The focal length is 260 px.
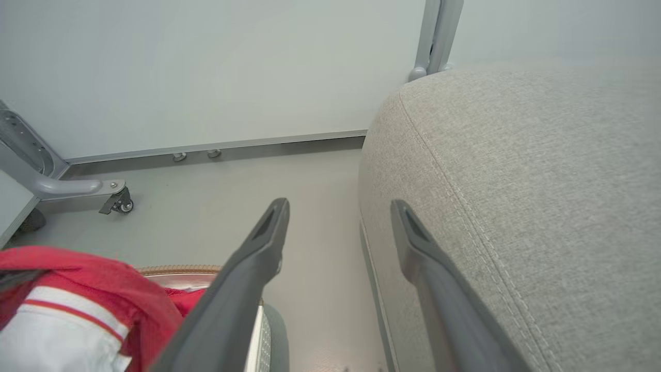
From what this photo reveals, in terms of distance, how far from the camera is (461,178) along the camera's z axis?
8.25 inches

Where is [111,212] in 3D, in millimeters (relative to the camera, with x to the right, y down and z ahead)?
(-568, 70, 641)

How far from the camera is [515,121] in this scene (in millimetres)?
225

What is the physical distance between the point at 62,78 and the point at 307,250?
0.650 m

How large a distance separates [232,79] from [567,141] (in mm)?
587

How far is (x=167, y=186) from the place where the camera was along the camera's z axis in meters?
0.696

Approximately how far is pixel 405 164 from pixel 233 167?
0.589 metres

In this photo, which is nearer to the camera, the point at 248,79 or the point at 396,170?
the point at 396,170

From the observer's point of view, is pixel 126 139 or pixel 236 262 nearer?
pixel 236 262

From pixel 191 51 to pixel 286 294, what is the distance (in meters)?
0.526

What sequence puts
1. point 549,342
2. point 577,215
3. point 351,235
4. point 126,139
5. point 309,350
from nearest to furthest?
point 549,342 → point 577,215 → point 309,350 → point 351,235 → point 126,139

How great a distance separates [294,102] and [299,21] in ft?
0.579

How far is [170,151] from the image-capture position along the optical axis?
68.9 cm

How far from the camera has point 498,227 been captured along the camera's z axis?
175 mm

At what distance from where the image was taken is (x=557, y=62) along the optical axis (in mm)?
297

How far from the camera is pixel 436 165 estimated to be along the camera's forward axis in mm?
231

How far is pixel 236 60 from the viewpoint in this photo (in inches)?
21.19

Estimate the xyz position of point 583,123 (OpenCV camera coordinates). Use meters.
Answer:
(0.217, -0.053, 0.208)

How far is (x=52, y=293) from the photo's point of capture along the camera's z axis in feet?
0.531

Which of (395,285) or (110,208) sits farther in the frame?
(110,208)

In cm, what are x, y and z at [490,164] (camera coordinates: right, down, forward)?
(13.1, -1.7, 20.4)

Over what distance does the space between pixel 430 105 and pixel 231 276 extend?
0.904ft

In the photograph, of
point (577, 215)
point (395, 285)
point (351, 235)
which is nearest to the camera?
point (577, 215)
